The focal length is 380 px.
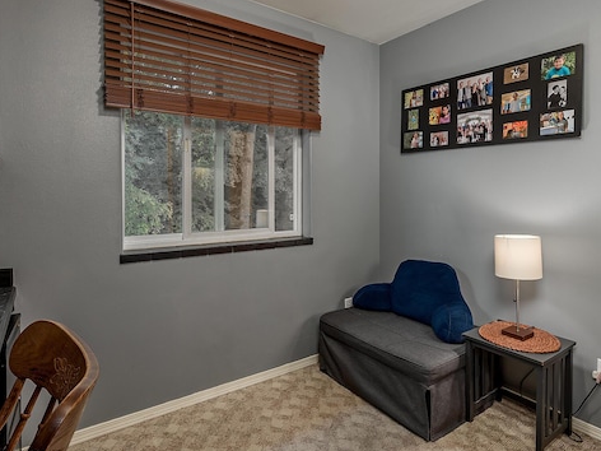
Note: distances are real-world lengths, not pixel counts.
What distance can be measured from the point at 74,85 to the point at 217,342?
1.65 metres

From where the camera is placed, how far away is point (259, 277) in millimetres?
2642

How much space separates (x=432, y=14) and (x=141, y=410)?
313 cm

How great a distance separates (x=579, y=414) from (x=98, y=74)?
3137 millimetres

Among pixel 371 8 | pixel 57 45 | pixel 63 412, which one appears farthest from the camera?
pixel 371 8

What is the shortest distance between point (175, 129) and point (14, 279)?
44.6 inches

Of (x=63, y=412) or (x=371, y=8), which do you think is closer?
(x=63, y=412)

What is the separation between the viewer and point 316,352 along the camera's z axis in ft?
9.67

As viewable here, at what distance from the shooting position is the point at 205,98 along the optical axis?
2.34 meters

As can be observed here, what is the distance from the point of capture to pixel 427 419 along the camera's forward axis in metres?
1.97

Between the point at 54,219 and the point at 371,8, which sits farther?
the point at 371,8

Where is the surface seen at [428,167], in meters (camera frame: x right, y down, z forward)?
(0.96, -0.44, 2.79)

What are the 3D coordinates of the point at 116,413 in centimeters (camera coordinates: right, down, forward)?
(-99, 101, 220)

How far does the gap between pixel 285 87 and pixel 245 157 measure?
0.57 metres

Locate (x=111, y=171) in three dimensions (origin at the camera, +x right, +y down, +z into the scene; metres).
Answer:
(-1.01, -0.29, 2.13)

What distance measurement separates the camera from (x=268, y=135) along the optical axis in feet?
9.11

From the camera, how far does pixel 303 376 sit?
2740mm

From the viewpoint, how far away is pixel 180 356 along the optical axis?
2.38 m

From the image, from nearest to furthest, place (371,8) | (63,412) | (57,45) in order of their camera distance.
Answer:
(63,412), (57,45), (371,8)

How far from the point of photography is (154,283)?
2.27m

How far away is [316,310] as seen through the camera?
9.60ft

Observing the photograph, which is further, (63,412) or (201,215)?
(201,215)

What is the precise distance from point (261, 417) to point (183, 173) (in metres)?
1.52
